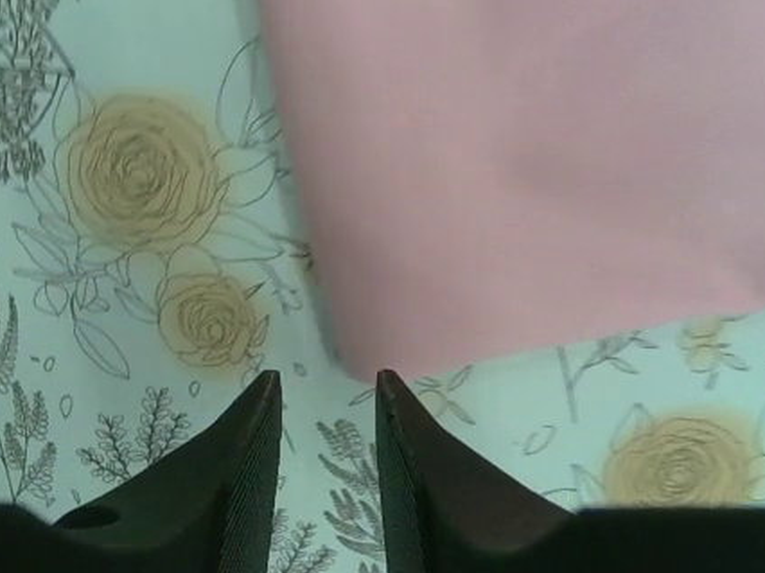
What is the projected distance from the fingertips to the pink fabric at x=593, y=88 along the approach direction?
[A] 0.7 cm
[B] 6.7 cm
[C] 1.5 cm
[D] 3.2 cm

[B] 6.7 cm

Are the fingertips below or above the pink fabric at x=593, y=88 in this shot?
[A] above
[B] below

[B] below

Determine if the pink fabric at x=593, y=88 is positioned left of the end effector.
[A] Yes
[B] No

[B] No

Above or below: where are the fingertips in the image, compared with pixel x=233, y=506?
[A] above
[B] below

[A] above

